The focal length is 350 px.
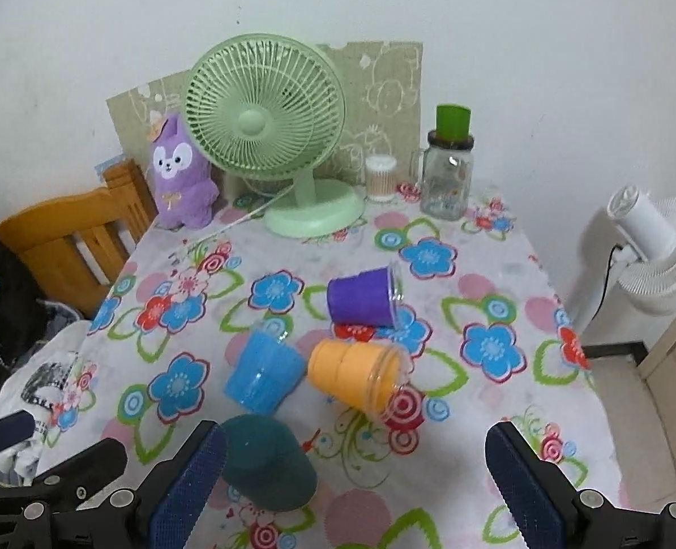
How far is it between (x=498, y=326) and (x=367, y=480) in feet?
0.804

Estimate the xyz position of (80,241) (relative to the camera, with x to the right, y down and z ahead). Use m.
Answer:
(-0.695, -0.121, 0.756)

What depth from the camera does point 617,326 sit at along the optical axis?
99.4 centimetres

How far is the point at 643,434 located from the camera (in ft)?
2.749

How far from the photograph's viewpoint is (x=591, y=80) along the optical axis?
48.0cm

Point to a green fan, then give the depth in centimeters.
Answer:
[268,130], 40.3 centimeters

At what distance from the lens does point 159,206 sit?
2.006ft

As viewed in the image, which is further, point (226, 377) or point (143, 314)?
point (143, 314)

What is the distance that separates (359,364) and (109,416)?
0.331 meters

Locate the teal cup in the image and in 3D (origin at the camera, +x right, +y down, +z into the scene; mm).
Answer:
(268, 467), at (-47, 124, 200)

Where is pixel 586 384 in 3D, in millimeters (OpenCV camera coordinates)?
(293, 118, 319)

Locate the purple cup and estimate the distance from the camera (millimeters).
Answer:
(363, 298), 378 millimeters

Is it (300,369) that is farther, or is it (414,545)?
(300,369)

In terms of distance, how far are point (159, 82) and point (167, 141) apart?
12.9 cm

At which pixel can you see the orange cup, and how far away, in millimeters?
(356, 374), 297 millimeters

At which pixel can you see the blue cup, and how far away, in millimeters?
[262,372], 315 millimeters

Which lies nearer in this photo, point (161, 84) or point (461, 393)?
point (461, 393)

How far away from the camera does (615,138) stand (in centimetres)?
55.1

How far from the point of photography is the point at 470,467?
27.4cm

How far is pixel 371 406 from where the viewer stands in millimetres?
296

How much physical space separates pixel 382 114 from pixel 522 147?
11.54 inches

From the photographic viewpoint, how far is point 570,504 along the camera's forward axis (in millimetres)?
55

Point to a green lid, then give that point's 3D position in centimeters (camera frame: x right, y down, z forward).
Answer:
[453,122], at (16.6, -23.4, 46.8)
